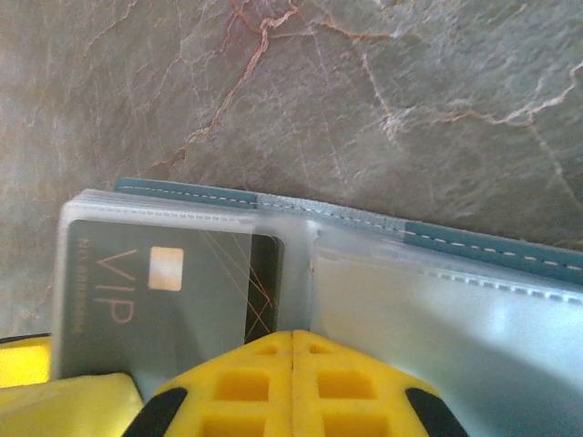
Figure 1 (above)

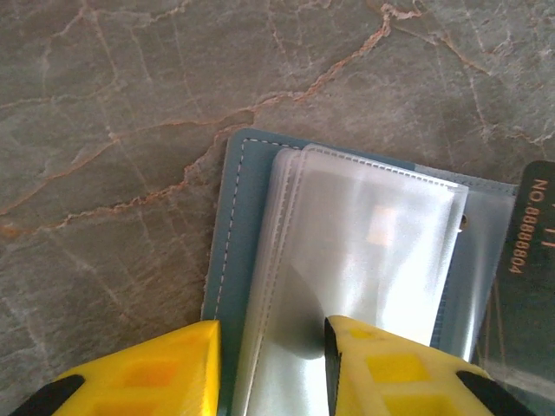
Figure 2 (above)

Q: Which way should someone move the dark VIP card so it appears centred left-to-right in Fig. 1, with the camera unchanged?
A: right
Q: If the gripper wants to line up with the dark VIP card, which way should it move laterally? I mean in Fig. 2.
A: right
